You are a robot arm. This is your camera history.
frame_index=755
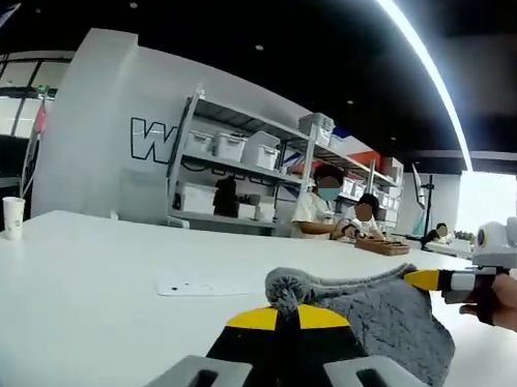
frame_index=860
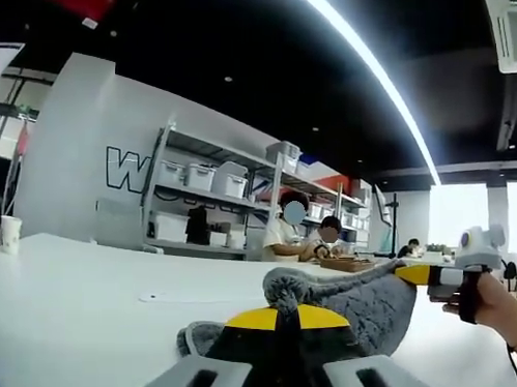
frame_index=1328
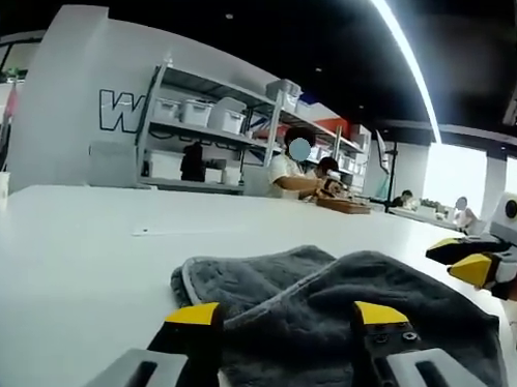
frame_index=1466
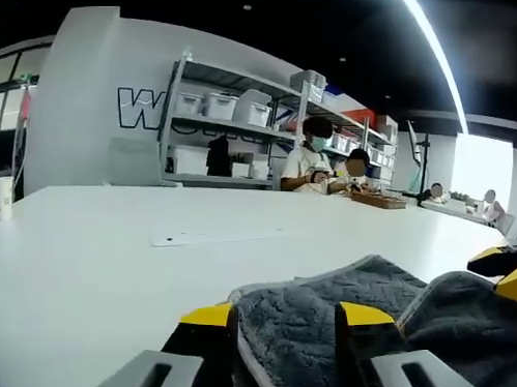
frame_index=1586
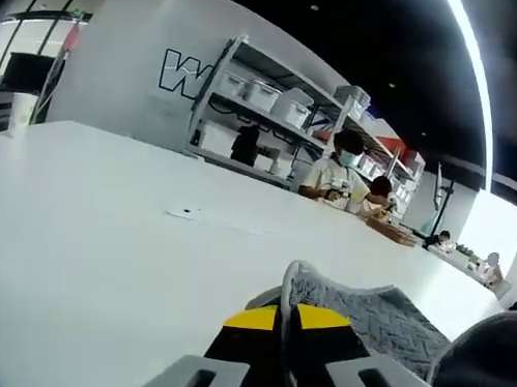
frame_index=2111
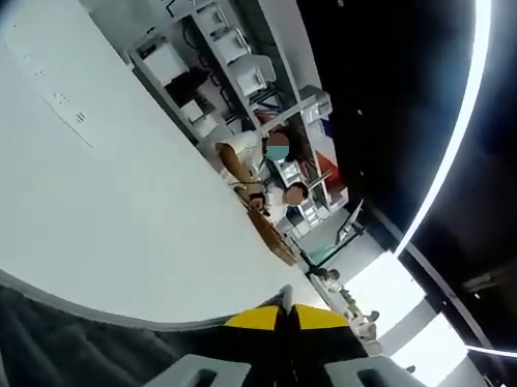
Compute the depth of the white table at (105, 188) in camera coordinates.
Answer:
0.6 feet
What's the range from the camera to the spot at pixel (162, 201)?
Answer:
1.0 feet
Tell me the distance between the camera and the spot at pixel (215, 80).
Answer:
7.7 feet
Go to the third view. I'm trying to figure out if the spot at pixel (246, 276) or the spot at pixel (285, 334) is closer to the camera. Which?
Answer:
The spot at pixel (285, 334)
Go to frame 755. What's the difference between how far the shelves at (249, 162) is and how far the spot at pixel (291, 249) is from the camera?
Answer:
4.7 feet
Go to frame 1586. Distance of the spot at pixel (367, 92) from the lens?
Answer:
10.1 feet
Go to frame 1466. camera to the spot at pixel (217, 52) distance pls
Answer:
7.9 feet
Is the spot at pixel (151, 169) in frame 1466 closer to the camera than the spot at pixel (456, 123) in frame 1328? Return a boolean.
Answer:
True
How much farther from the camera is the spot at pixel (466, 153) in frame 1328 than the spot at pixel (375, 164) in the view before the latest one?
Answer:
2.0 feet
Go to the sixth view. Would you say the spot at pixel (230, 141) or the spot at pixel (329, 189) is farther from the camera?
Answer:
The spot at pixel (329, 189)
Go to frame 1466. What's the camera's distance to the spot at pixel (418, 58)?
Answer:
6.7 feet
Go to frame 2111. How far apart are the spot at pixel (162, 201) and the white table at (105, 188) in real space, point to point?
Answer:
0.4 feet
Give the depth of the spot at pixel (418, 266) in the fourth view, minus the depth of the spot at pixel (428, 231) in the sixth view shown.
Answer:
-9.1 feet
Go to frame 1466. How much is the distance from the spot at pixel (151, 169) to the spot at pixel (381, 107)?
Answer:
15.9 feet
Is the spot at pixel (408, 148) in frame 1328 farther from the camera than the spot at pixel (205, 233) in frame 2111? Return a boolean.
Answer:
True
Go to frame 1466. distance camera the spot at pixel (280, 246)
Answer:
1.2 feet
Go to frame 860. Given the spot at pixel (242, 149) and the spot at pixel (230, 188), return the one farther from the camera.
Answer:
The spot at pixel (242, 149)
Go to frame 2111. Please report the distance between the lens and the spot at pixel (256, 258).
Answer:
2.1 feet
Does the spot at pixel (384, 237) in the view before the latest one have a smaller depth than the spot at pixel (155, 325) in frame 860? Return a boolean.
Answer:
False
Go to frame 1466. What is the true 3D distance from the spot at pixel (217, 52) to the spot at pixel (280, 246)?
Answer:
9.5 feet
